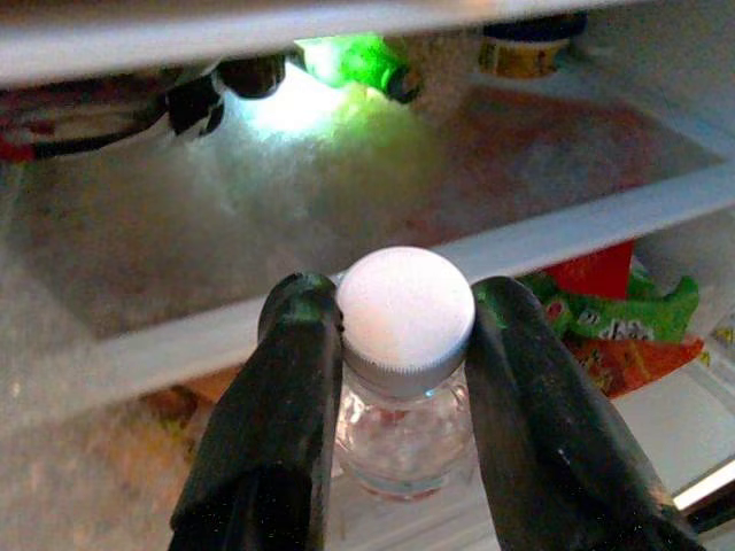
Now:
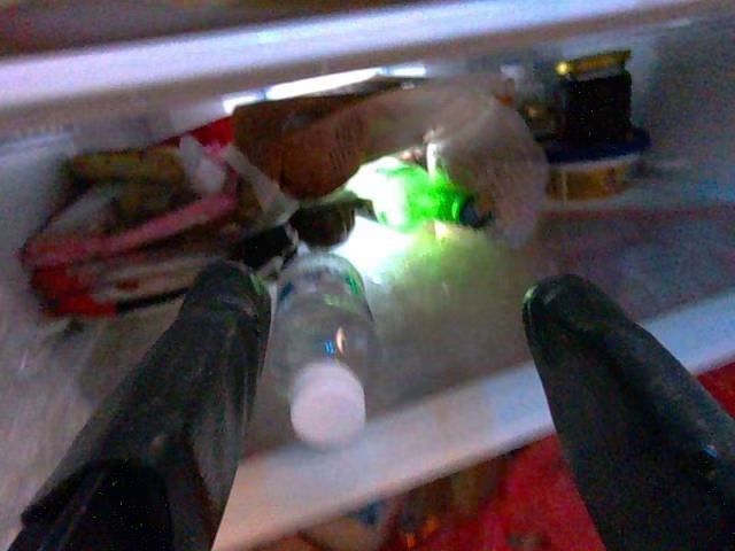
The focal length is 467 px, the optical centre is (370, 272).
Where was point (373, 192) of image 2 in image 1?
[306, 43]
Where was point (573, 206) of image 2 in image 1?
[501, 83]
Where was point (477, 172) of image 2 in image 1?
[410, 44]
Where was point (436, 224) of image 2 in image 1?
[367, 87]
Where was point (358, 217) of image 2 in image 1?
[289, 65]
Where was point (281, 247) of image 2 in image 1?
[208, 104]
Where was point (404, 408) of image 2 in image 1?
hidden
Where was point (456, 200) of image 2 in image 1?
[387, 67]
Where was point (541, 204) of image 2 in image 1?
[469, 81]
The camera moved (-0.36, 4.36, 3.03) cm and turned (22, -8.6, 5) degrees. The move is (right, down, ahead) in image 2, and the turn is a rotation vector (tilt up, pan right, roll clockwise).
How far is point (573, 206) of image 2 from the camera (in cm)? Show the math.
Same point in image 1: (501, 83)
Lens distortion: small
Corrected for the turn = (501, 83) rotated by (-22, 8.6, -5) degrees = (558, 254)
Shift in y = 254 - 206 = 48 px
Pixels from centre = 254 - 272 = -18 px
Depth = (focal length × move down - pixels from centre × move ahead) / shift = (467 × 4.36 - (-18) × 3.03) / 48 = (2036.12 - (-54.54)) / 48 = 2090.66 / 48 = 43.6 cm
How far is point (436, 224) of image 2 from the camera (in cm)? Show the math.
Same point in image 1: (367, 87)
Lens distortion: small
Corrected for the turn = (367, 87) rotated by (-22, 8.6, -5) degrees = (428, 272)
Shift in y = 272 - 224 = 48 px
Pixels from centre = 272 - 272 = 0 px
Depth = (focal length × move down - pixels from centre × move ahead) / shift = (467 × 4.36 - 0 × 3.03) / 48 = (2036.12 - 0) / 48 = 2036.12 / 48 = 42.4 cm
